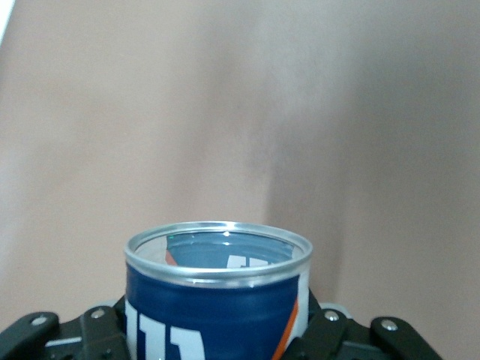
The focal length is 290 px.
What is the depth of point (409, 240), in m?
0.302
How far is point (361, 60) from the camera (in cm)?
33.7
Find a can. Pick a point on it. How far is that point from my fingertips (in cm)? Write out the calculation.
Where the fingertips would meet: at (224, 292), depth ≈ 16.4 cm
Can: at (217, 289), depth ≈ 8.8 cm
Ahead = object depth - fingertip depth = 8.8 - 16.4 = -7.6 cm
Right of the fingertips ≈ 0.3 cm
Down from the fingertips ≈ -3.0 cm
Total distance = √(ahead² + right² + down²) = √((-7.6)² + 0.3² + (-3.0)²) = 8.2 cm
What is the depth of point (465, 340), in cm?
28.1
